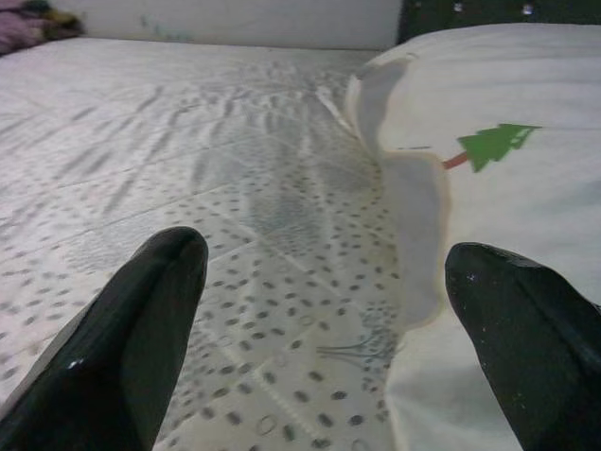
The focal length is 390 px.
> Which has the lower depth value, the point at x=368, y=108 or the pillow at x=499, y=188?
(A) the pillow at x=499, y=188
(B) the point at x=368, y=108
(A)
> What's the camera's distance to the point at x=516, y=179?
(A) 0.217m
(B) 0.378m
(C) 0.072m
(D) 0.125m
(A)
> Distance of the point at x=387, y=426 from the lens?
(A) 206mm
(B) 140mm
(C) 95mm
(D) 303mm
(A)
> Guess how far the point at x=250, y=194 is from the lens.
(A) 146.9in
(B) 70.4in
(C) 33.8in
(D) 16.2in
(D)
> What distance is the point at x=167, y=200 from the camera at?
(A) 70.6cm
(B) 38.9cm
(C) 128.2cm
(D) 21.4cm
(B)
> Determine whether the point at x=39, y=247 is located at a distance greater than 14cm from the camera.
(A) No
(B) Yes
(B)
